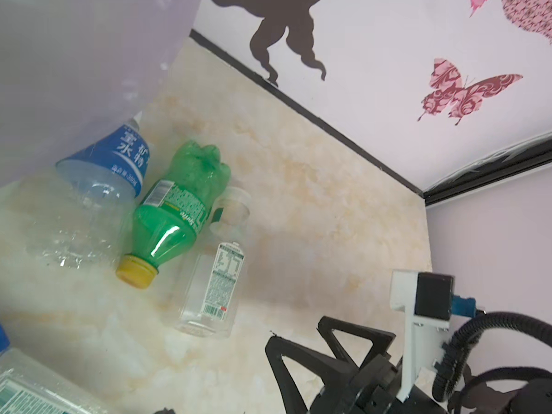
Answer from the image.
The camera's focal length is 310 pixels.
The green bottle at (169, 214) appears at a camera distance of 11.6 inches.
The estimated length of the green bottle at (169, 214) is 6.4 inches.
